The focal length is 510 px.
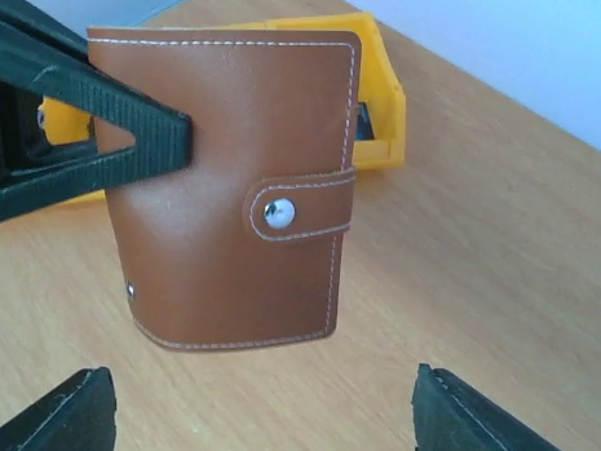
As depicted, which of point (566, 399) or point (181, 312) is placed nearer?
point (181, 312)

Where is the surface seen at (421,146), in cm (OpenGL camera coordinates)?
(13.2, 8.7, -56.7)

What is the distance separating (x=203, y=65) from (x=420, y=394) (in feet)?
0.333

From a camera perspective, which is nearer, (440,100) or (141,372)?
(141,372)

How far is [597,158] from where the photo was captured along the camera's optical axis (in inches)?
22.19

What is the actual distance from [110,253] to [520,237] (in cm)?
39.9

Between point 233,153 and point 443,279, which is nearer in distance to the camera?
point 233,153

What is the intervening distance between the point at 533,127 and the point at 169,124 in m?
0.539

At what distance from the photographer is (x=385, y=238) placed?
505 millimetres

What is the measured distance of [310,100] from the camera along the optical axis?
149 millimetres

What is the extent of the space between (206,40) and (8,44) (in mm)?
52

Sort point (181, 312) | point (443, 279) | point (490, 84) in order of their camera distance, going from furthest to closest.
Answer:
1. point (490, 84)
2. point (443, 279)
3. point (181, 312)

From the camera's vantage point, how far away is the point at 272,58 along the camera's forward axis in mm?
142

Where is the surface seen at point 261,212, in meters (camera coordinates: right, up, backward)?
(-0.012, 0.004, -0.156)

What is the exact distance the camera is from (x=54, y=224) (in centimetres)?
49.9

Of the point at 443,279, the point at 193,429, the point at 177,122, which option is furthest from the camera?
the point at 443,279

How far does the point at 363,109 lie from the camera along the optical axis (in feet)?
1.935

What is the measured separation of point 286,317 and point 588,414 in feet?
1.187

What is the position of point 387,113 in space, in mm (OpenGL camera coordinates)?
(88, 115, -526)

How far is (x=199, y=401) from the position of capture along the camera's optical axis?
16.41 inches

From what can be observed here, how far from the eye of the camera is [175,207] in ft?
0.512

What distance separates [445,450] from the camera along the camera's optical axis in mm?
82

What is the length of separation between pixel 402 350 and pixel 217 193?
0.334 meters
